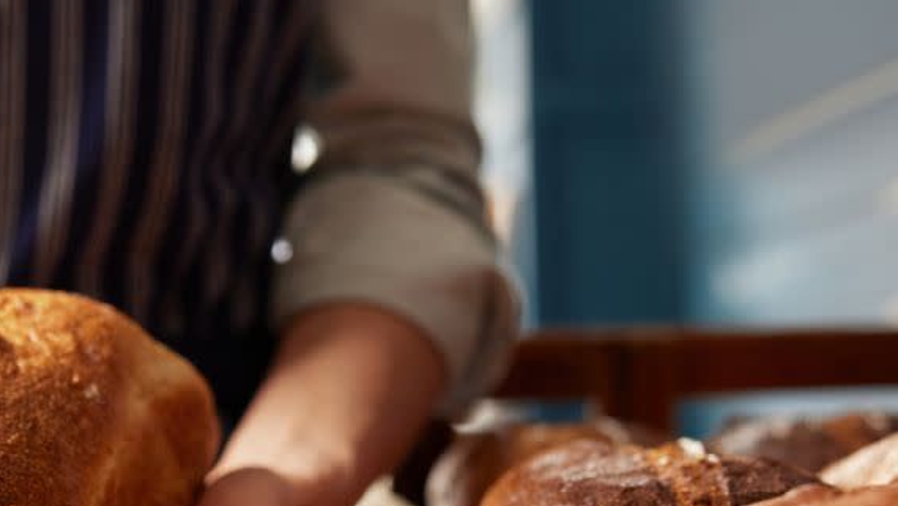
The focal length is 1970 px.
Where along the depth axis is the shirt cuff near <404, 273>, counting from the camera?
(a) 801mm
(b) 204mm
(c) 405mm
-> (a) 801mm
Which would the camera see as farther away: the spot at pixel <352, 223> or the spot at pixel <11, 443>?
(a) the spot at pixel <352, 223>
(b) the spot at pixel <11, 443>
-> (a) the spot at pixel <352, 223>
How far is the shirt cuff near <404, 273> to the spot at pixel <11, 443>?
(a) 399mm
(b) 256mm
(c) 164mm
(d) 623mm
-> (b) 256mm
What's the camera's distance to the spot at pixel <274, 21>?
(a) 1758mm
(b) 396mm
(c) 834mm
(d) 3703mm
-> (c) 834mm
